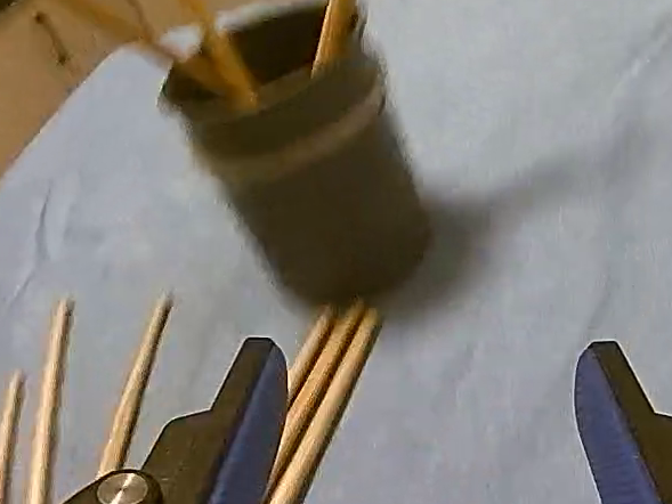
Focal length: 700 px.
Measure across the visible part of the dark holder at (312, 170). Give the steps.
True span ≈ 12.5 cm
Edges: (239, 24), (399, 283)
Span in pixels = √((399 - 239)² + (283 - 24)²) = 304 px
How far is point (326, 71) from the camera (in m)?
0.228
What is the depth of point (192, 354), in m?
0.284
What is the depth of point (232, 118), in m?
0.221
